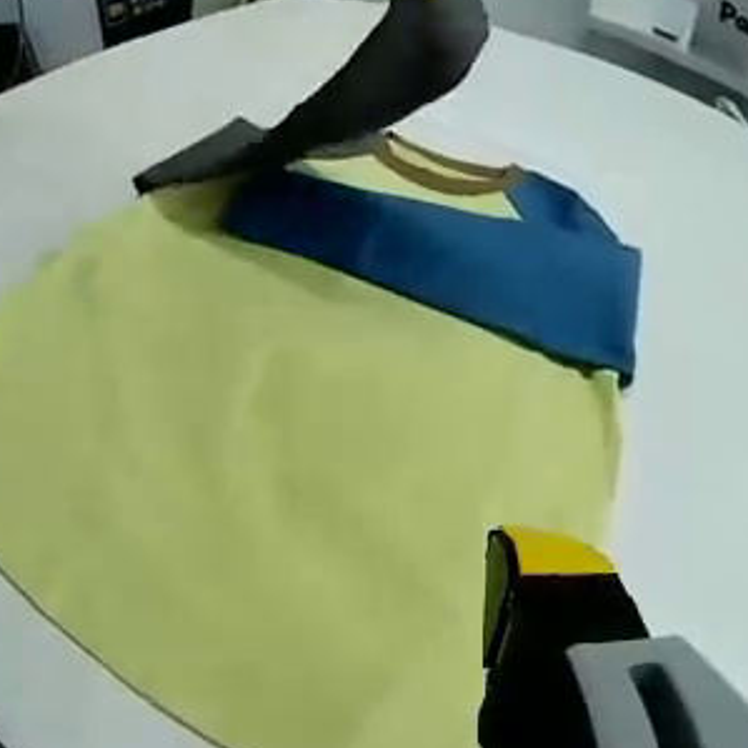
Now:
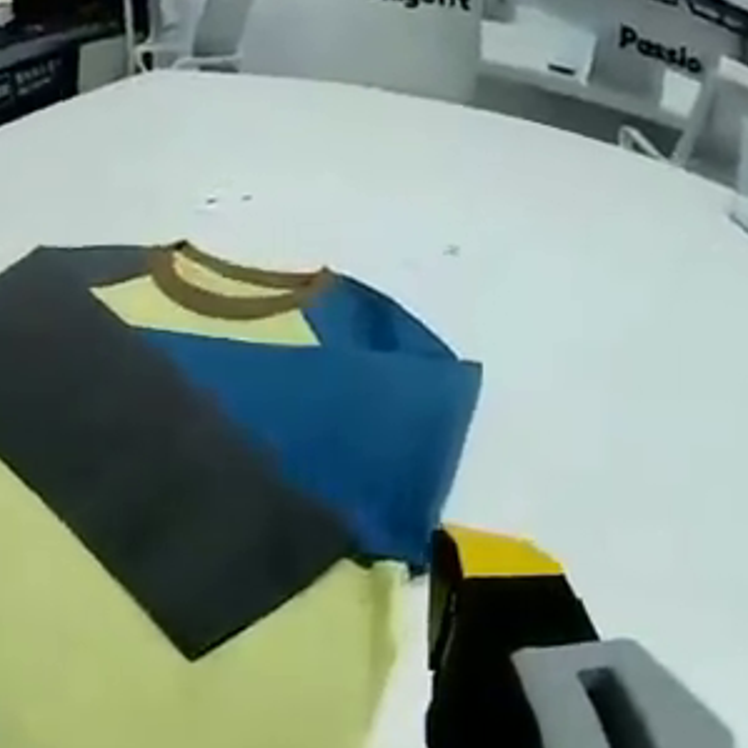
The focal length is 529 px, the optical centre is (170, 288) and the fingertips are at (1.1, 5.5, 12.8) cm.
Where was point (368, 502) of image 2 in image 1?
[581, 332]
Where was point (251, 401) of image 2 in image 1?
[480, 253]
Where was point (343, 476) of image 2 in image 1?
[560, 313]
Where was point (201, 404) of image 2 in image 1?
[442, 251]
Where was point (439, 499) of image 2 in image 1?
[629, 337]
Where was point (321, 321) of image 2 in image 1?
[521, 202]
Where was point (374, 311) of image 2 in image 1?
[561, 201]
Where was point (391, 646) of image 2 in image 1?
[617, 436]
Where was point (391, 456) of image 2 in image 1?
[590, 304]
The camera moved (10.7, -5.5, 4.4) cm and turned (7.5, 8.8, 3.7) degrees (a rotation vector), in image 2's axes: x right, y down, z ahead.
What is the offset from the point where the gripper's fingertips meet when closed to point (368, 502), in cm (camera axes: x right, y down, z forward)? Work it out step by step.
Same point in image 1: (581, 332)
Lens distortion: too large to triangulate
Estimated depth ≈ 21.6 cm
Right of the camera ≈ 9.1 cm
Down from the camera ≈ 9.8 cm
From the fingertips = (right, down, depth) − fingertips = (9.1, 9.8, 21.6) − (1.1, 5.5, 12.8) = (8.0, 4.3, 8.8) cm
Between the fingers? no
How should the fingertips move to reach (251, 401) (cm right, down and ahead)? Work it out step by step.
Same point in image 1: (480, 253)
Lens distortion: too large to triangulate
Estimated depth ≈ 28.1 cm
Right of the camera ≈ 4.4 cm
Down from the camera ≈ 6.2 cm
From the fingertips = (right, down, depth) − fingertips = (4.4, 6.2, 28.1) − (1.1, 5.5, 12.8) = (3.3, 0.7, 15.3) cm
Between the fingers? no
